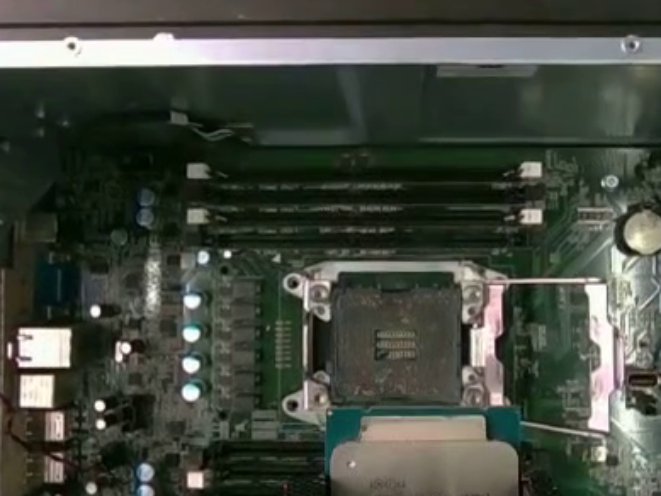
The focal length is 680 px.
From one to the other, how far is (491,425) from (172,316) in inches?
7.71

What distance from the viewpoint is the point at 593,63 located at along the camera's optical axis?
159 millimetres

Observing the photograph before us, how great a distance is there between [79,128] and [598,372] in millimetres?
247

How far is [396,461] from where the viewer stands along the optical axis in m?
0.151

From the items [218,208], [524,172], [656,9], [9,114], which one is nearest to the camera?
[656,9]

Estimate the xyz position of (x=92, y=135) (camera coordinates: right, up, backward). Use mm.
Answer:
(-99, 47, -290)

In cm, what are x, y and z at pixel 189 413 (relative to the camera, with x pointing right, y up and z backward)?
(-6.4, -7.6, -31.4)

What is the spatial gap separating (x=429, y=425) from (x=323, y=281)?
0.517ft

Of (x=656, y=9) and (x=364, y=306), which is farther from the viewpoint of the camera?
(x=364, y=306)

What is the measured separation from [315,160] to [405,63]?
0.500 feet

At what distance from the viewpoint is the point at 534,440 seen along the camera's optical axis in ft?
0.986

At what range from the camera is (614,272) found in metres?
0.300

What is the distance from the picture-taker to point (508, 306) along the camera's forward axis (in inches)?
11.94

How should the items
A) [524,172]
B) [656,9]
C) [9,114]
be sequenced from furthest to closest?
[524,172] → [9,114] → [656,9]

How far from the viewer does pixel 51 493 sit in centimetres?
30.9

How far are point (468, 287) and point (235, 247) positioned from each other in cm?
10.8

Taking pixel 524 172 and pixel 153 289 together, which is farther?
pixel 153 289

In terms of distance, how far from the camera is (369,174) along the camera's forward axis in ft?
1.018

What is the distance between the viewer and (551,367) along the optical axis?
300 millimetres

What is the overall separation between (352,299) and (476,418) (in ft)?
0.507

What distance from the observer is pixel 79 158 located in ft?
1.065

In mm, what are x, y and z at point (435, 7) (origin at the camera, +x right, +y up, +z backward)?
(26, 58, -161)

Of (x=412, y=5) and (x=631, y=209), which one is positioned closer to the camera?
(x=412, y=5)
